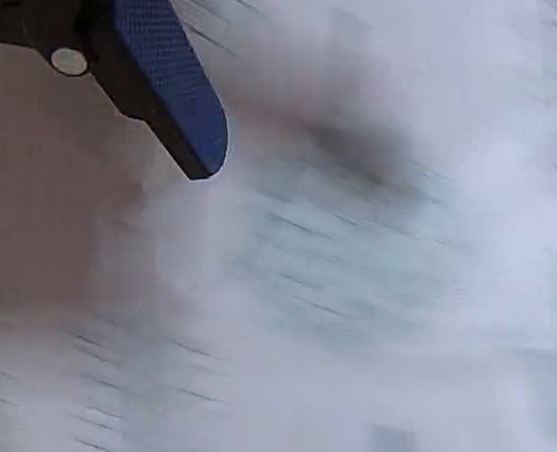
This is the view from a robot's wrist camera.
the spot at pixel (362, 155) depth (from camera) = 19 centimetres.
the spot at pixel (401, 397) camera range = 18 centimetres.
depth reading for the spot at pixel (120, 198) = 20 centimetres.
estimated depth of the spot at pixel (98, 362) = 20 centimetres.
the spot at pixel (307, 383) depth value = 19 centimetres.
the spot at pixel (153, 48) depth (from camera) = 9 centimetres.
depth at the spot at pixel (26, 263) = 21 centimetres.
